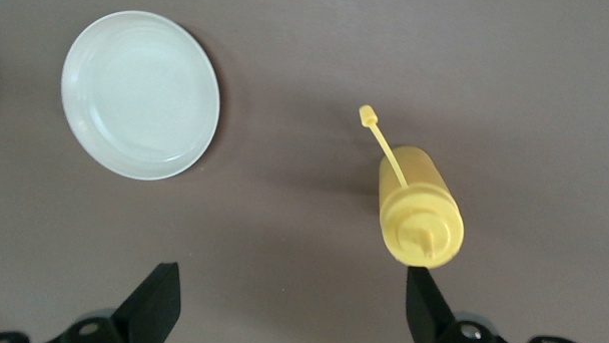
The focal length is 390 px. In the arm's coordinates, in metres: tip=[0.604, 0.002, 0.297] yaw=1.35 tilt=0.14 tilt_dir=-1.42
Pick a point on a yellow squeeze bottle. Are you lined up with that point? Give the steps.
Yellow squeeze bottle: at (421, 220)
Spot straight below the gripper: (342, 143)
Error right in the image ≈ 0.070 m
Error up in the image ≈ -0.025 m
Image right, in the arm's axes = (cos(yaw), sin(yaw)) = (cos(1.35), sin(1.35)) = (0.219, 0.976)
Image up, in the arm's axes = (-sin(yaw), cos(yaw)) = (-0.976, 0.219)
Move = error right · image right + error up · image up = 0.070 · (0.219, 0.976) + (-0.025) · (-0.976, 0.219) = (0.040, 0.063) m
Goal = tip + move = (0.604, 0.002) + (0.040, 0.063) = (0.644, 0.065) m
Length of the move = √(0.040² + 0.063²) = 0.075 m
Lined up (within 0.02 m)? 0.075 ≥ 0.02, so no
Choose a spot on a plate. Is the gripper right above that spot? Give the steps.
Plate: at (140, 89)
Spot straight below the gripper: (342, 143)
Error right in the image ≈ -0.246 m
Error up in the image ≈ 0.064 m
Image right, in the arm's axes = (cos(yaw), sin(yaw)) = (cos(1.35), sin(1.35)) = (0.219, 0.976)
Image up, in the arm's axes = (-sin(yaw), cos(yaw)) = (-0.976, 0.219)
Move = error right · image right + error up · image up = -0.246 · (0.219, 0.976) + 0.064 · (-0.976, 0.219) = (-0.116, -0.226) m
Goal = tip + move = (0.604, 0.002) + (-0.116, -0.226) = (0.488, -0.224) m
Length of the move = √((-0.116)² + (-0.226)²) = 0.254 m
Lined up (within 0.02 m)? 0.254 ≥ 0.02, so no
